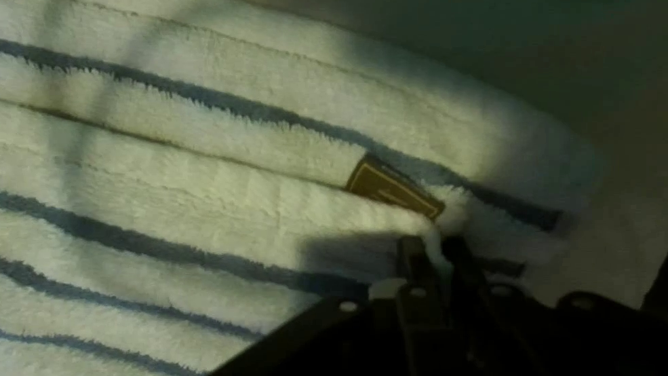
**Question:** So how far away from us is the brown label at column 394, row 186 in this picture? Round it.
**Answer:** Close to 6 in.

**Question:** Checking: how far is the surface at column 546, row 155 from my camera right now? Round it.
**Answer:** That's 6 in.

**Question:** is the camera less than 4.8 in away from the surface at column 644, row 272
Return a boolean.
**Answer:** false

